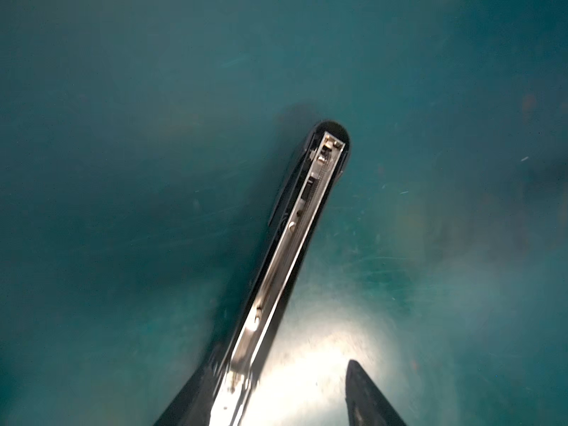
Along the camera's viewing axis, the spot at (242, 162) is 0.155 metres out.
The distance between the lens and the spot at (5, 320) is 0.124 metres.
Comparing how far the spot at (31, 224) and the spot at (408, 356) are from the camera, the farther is the spot at (408, 356).
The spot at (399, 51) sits 0.183 metres from the camera.
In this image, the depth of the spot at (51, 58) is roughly 0.134 metres.
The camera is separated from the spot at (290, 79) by 0.164 metres.
